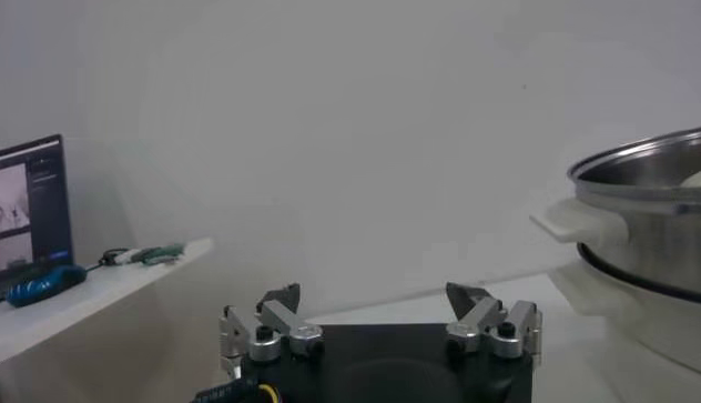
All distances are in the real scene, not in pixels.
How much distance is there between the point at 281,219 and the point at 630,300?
0.556m

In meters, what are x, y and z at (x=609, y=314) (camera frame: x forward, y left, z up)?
(0.267, -0.194, -0.085)

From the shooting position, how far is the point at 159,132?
70.6 centimetres

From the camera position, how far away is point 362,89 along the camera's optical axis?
25.04 inches

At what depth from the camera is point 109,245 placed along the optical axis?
2.498ft

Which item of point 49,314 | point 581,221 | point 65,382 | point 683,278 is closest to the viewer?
point 683,278

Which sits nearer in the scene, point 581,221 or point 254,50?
point 581,221

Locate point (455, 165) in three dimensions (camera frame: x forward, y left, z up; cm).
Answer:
(63.5, -18.3, 6.2)

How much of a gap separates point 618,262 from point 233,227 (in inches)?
24.46

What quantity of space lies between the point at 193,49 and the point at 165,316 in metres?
0.545

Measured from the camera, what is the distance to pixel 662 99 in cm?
56.9

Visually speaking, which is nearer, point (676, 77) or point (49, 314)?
point (49, 314)

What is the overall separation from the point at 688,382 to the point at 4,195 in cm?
95.3

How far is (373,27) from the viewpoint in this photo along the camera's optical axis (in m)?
0.617

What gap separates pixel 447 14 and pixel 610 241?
47.7 centimetres

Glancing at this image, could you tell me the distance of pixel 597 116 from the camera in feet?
1.927

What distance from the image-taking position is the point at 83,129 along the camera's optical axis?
0.727m

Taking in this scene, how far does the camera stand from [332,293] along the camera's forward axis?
0.711 m

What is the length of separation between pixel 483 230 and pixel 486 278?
90mm

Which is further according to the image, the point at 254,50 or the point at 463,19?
the point at 254,50

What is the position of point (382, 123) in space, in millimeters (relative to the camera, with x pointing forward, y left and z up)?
(641, -56, 136)

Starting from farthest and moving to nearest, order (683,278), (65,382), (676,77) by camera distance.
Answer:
1. (65,382)
2. (676,77)
3. (683,278)

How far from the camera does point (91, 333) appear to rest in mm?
809
